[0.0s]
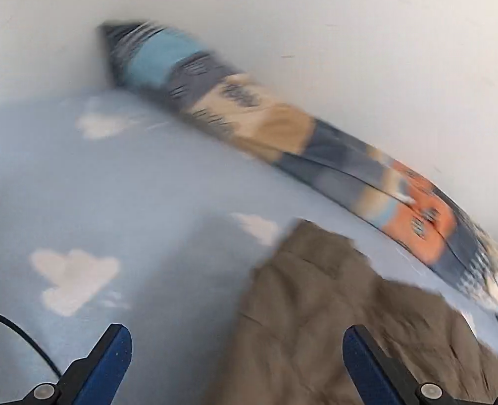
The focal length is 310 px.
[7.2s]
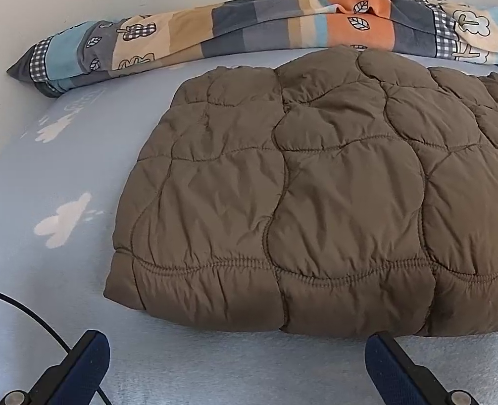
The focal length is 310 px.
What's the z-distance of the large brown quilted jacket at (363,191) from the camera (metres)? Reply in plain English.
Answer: It's about 0.181 m away.
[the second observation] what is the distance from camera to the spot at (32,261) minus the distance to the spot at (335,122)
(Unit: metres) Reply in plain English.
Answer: It's 0.082 m farther away.
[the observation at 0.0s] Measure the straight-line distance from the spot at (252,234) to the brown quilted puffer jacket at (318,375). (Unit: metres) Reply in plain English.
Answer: That's roughly 0.293 m.
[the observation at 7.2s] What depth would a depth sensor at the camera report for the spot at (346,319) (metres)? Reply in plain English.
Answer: Its depth is about 0.171 m.
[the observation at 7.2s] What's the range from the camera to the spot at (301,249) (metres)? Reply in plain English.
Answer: About 0.175 m from the camera.
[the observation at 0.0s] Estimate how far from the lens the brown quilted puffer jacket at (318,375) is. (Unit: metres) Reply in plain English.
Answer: That's 0.193 m.
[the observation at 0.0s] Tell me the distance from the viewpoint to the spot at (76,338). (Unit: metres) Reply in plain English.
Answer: Somewhere near 0.214 m.
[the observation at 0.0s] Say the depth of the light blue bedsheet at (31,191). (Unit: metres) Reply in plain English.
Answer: Somewhere near 0.326 m.
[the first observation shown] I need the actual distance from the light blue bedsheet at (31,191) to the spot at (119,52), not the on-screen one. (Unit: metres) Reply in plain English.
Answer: About 0.548 m, straight-line.
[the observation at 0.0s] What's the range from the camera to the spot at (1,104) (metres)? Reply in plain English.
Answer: 0.466 m from the camera.
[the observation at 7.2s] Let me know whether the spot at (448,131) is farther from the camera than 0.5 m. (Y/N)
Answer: N.
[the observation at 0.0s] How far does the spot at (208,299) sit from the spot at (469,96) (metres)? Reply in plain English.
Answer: Roughly 1.211 m in a straight line.
